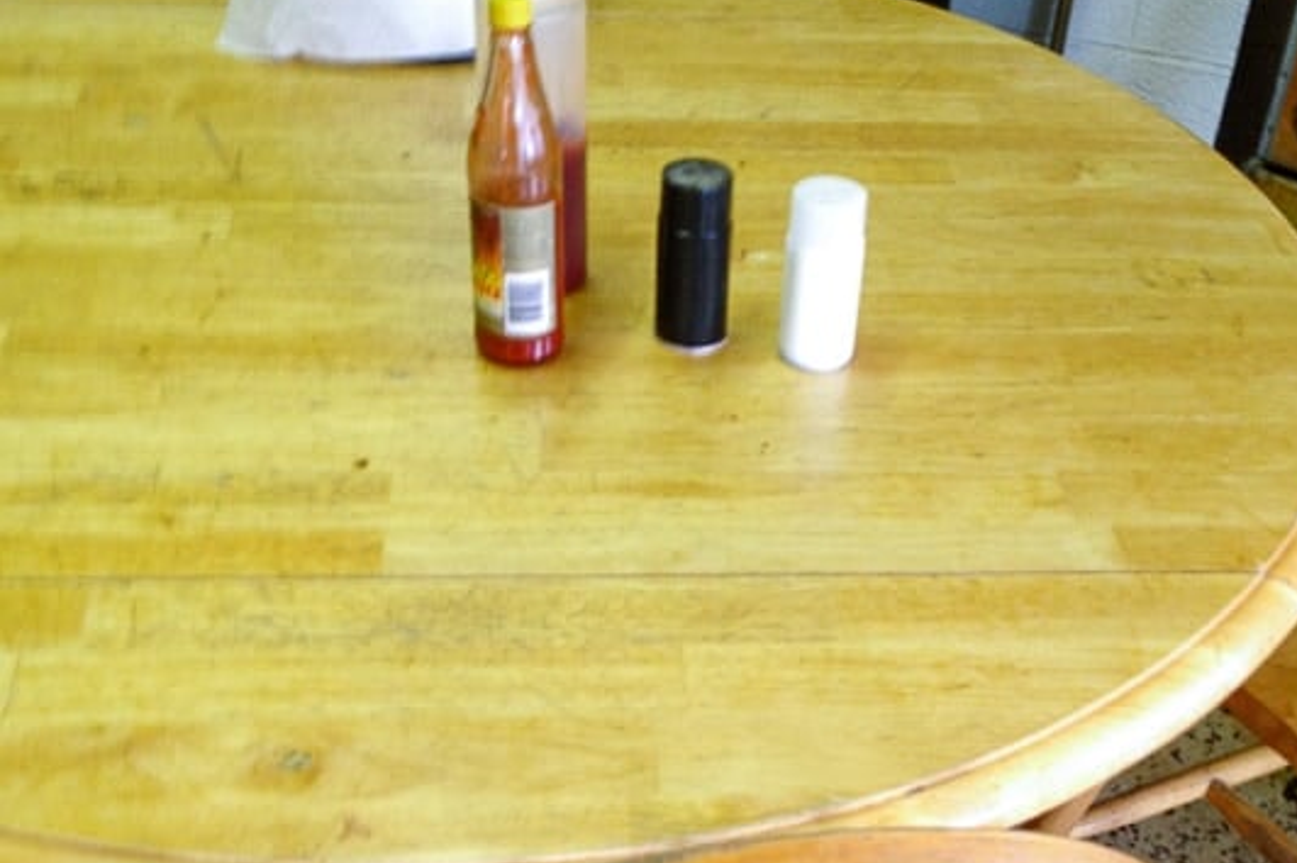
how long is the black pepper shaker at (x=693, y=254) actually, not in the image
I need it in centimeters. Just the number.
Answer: 9.4
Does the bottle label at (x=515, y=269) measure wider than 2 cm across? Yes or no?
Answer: Yes.
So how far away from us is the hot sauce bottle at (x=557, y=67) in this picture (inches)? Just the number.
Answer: 50.9
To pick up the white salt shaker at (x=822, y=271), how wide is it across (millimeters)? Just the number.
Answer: 38
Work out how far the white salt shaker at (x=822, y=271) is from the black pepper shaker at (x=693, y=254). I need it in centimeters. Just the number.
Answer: 6.3
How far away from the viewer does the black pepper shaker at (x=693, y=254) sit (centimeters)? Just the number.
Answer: 125.3
